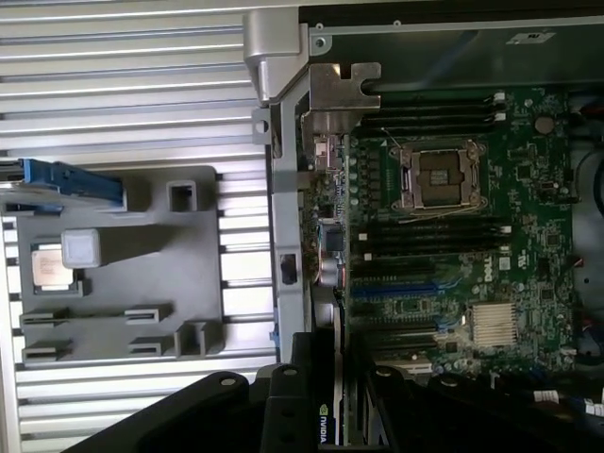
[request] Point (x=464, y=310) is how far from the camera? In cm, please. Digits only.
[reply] 39.5
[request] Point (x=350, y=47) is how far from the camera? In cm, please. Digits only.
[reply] 26.3
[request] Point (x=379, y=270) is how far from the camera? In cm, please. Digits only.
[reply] 39.0
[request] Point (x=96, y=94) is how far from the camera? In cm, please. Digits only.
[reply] 40.5
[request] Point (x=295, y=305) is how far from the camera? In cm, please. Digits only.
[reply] 24.2
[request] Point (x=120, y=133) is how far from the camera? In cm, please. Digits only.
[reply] 40.6
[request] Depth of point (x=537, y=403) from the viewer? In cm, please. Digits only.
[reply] 34.6
